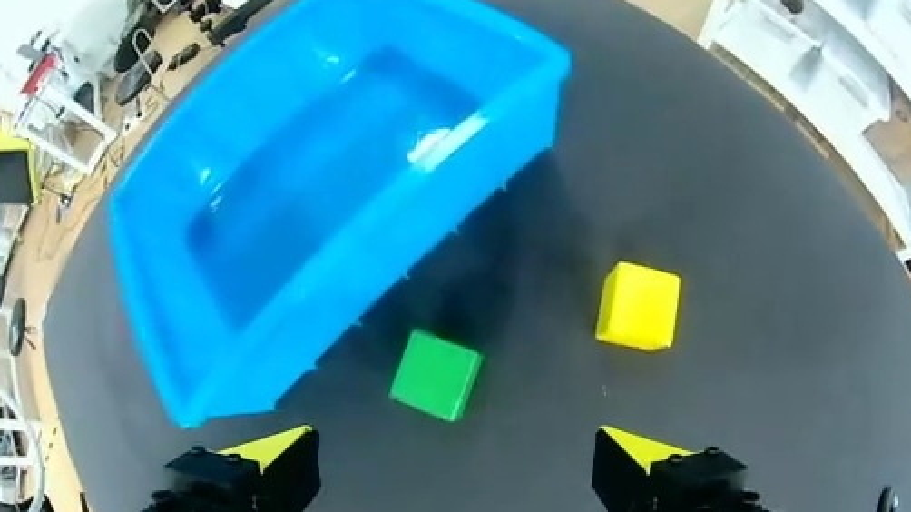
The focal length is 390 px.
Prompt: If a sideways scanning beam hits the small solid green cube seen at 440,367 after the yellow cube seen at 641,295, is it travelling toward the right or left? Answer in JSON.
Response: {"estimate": "left"}

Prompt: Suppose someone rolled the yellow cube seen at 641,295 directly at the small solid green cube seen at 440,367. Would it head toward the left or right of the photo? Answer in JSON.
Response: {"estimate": "left"}

